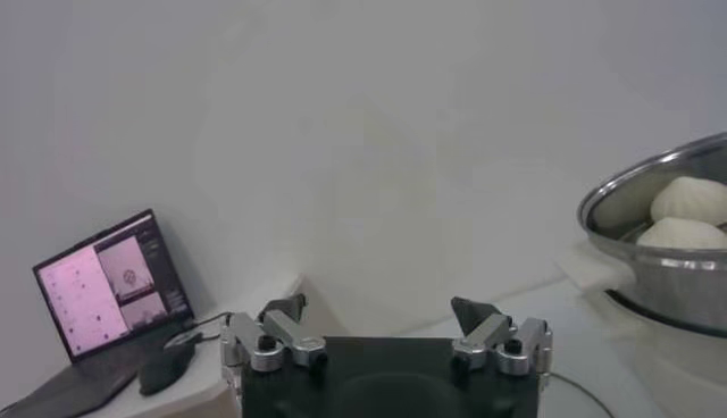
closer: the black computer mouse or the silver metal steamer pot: The silver metal steamer pot.
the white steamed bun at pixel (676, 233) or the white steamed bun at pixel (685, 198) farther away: The white steamed bun at pixel (685, 198).
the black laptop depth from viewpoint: 83.1 centimeters.
